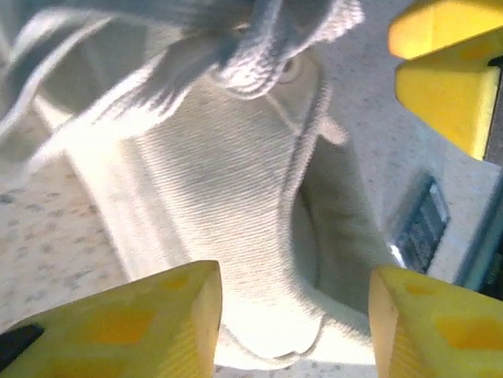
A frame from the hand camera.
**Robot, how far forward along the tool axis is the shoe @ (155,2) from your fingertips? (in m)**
0.038 meters.

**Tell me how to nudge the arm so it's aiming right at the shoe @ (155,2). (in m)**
Left 0.034 meters / up 0.053 meters.

